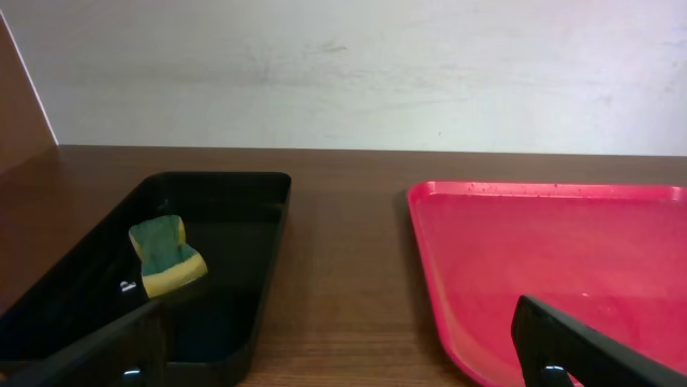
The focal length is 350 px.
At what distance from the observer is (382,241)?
0.396 metres

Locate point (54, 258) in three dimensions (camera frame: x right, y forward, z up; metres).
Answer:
(-0.307, 0.364, -0.068)

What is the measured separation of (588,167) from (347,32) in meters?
0.446

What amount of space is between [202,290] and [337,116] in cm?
36.0

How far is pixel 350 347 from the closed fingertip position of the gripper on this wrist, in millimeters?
203

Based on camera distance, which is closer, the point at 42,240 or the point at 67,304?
the point at 67,304

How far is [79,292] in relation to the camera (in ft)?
1.038

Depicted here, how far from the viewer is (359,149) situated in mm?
614

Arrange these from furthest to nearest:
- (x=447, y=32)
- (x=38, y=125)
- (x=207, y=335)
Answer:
1. (x=38, y=125)
2. (x=447, y=32)
3. (x=207, y=335)

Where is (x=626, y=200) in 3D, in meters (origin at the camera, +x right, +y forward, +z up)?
(0.388, 0.474, -0.008)

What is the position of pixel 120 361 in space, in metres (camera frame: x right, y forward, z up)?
(-0.049, 0.075, -0.037)

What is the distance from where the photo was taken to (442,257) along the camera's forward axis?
371 mm

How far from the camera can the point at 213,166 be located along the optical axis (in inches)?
21.84

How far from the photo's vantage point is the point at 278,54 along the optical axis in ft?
1.760

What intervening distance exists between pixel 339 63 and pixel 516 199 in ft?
1.074

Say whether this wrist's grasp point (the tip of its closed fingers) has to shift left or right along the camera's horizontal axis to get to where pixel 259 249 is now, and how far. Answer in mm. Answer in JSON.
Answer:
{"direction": "left", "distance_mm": 92}

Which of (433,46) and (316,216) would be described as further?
(433,46)

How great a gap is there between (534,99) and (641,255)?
0.949ft

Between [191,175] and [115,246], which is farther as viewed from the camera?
[191,175]

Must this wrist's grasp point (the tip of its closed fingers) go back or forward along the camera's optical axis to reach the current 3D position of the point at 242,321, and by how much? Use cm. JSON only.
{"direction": "forward", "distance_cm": 20.3}

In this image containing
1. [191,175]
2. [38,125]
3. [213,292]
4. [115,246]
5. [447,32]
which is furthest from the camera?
[38,125]

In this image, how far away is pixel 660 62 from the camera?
52.9 cm

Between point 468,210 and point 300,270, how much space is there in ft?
0.767

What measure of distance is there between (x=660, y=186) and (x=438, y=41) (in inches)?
14.61

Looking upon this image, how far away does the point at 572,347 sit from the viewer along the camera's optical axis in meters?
0.071

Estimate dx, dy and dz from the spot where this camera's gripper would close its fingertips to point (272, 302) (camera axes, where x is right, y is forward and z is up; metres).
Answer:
(-0.065, 0.223, -0.065)

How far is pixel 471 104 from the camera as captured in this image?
0.569 m
